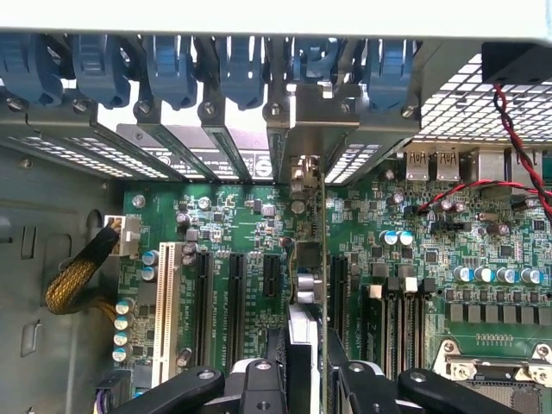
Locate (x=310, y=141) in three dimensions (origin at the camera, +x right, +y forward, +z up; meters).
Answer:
(0.012, 0.120, 0.025)

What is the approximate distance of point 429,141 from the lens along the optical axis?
182mm

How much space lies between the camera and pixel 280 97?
0.345ft

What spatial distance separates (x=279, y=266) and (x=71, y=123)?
0.136 metres

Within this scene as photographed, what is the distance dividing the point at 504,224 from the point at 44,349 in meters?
0.255

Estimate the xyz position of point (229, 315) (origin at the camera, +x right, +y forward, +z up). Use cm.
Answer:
(-2.8, 20.7, -6.4)

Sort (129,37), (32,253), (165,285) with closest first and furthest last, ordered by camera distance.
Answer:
(129,37) < (32,253) < (165,285)

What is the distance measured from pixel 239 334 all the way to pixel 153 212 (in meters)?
0.092

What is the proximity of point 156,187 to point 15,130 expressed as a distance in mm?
105

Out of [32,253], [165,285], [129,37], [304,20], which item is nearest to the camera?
[304,20]

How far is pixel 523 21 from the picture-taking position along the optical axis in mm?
63

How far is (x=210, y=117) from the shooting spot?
4.21 inches

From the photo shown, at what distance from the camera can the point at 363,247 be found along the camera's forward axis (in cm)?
21.0

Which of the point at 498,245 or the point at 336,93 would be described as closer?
the point at 336,93

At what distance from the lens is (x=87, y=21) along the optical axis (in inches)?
2.54

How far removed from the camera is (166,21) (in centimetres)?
6.5

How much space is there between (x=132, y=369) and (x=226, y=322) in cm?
6.4

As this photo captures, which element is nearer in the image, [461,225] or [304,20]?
[304,20]

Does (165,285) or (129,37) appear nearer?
(129,37)

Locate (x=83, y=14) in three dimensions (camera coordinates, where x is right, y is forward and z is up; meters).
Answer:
(-0.037, 0.064, 0.038)

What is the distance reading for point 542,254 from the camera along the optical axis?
0.207m

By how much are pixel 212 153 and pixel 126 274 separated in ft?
0.355

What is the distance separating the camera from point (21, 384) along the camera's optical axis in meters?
0.146
